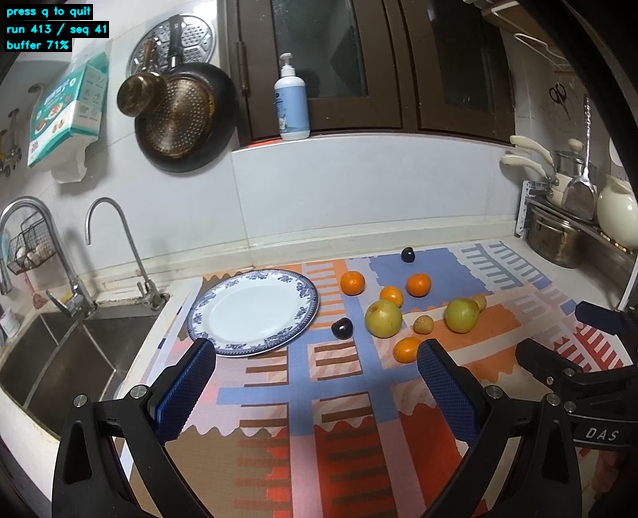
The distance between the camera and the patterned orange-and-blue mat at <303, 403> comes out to 23.4 centimeters.
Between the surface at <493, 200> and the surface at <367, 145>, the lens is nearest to the surface at <367, 145>.
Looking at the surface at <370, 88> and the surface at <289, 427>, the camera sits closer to the surface at <289, 427>.
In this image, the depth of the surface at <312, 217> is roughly 48.9 centimeters.
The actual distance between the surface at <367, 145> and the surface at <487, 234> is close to 38.9 centimeters.
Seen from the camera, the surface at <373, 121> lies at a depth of 45.6 centimeters.
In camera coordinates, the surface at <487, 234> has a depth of 52.0 centimeters.
